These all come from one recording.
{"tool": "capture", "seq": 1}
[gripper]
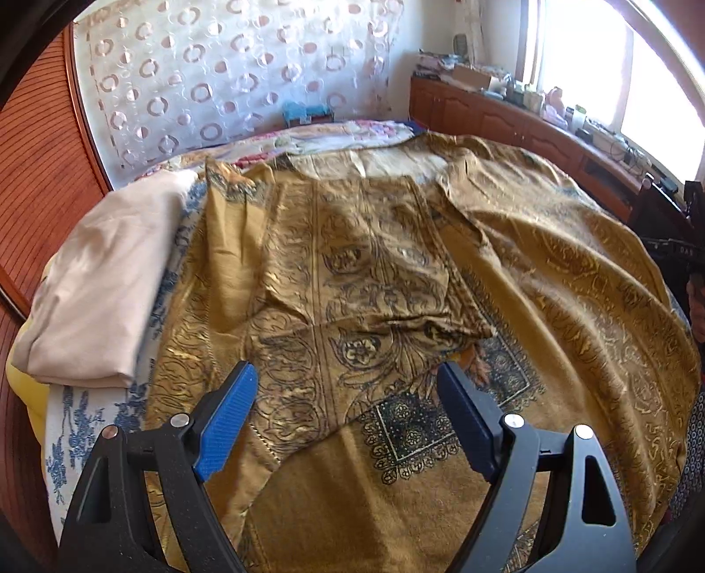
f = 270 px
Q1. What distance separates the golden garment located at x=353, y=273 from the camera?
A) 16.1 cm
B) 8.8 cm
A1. A) 16.1 cm

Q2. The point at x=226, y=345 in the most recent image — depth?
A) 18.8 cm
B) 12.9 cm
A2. B) 12.9 cm

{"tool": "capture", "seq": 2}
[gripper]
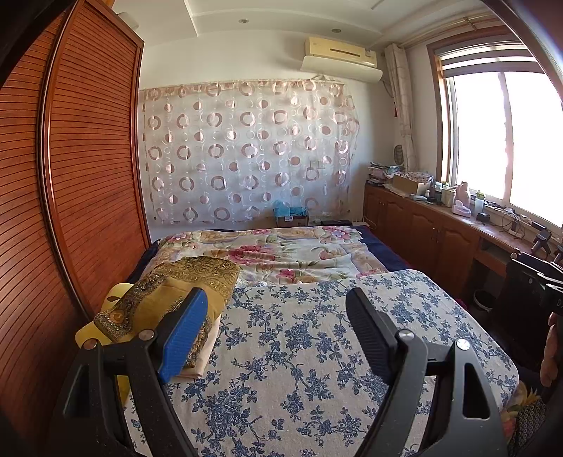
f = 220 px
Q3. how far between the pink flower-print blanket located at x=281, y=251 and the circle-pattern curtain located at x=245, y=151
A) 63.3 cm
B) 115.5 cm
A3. B) 115.5 cm

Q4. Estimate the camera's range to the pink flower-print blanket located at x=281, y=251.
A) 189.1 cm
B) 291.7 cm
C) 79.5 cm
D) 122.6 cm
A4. D) 122.6 cm

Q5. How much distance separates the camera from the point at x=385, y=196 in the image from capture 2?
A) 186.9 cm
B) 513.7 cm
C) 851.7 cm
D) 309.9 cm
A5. A) 186.9 cm

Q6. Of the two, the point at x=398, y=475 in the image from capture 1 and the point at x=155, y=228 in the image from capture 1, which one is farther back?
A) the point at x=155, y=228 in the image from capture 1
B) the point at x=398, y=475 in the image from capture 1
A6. A) the point at x=155, y=228 in the image from capture 1

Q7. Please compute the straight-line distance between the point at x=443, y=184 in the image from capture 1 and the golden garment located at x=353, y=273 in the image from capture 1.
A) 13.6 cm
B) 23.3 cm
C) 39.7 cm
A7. A) 13.6 cm

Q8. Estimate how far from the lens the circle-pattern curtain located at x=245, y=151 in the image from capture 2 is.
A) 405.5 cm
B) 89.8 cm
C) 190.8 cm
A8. C) 190.8 cm

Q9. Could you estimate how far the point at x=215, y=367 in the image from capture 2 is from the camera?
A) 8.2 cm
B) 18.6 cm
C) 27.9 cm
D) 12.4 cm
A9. C) 27.9 cm

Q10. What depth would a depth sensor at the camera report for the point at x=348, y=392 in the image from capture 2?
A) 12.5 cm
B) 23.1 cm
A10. B) 23.1 cm

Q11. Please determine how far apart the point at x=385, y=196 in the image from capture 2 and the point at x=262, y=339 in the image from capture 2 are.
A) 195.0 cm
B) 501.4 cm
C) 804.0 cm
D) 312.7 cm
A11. A) 195.0 cm

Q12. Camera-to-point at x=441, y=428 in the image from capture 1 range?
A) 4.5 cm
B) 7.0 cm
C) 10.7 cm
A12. C) 10.7 cm

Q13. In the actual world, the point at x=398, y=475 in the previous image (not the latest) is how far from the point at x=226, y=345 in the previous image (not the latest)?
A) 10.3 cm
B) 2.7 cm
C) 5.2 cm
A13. A) 10.3 cm

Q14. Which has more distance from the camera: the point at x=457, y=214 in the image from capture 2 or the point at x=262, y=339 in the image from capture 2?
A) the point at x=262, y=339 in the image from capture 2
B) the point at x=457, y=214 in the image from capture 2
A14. B) the point at x=457, y=214 in the image from capture 2

